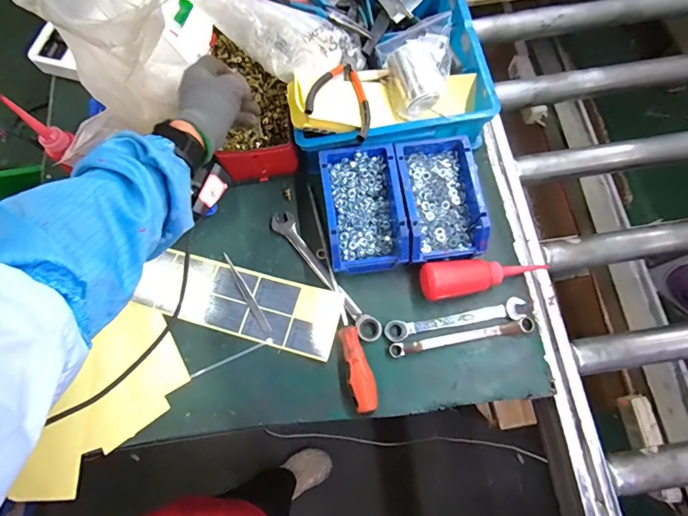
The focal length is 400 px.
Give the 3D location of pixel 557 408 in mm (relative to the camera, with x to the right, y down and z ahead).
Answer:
(283, 200, 524)

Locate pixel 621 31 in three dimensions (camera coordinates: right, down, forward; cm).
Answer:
(68.7, -56.0, 97.7)

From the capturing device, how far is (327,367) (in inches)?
20.02

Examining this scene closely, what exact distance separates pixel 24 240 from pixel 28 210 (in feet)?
0.122

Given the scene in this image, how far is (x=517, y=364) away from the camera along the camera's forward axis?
1.666ft

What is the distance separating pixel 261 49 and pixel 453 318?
0.451 m

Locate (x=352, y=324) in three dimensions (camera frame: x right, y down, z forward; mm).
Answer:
(12, 87, 516)

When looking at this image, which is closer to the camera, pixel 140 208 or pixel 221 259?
pixel 140 208

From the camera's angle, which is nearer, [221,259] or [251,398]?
[251,398]

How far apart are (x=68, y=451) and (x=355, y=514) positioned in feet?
3.194

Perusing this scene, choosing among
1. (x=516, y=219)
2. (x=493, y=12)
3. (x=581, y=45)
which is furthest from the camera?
(x=581, y=45)

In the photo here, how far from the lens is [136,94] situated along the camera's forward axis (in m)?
0.460

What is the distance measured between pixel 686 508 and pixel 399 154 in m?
0.821

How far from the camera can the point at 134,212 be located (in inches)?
12.51

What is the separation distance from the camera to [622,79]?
0.689 metres

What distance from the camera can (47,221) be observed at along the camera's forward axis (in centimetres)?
27.4

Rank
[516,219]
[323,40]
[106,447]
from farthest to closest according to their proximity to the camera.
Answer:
[516,219] > [323,40] > [106,447]

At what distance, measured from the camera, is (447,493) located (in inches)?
45.72

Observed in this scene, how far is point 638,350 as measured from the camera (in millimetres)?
550

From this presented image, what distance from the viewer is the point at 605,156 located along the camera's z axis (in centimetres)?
64.6

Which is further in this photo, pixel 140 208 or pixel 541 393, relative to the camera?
pixel 541 393

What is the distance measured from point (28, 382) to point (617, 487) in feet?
2.068

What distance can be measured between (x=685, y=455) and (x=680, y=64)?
634mm
